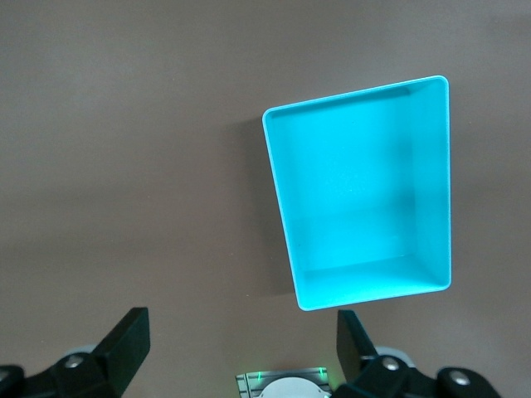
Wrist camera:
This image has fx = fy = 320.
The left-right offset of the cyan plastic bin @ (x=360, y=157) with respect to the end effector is 16.9 cm right.
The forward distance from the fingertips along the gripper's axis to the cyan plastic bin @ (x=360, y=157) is 38.2 cm.
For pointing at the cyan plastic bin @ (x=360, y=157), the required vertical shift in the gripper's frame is up.
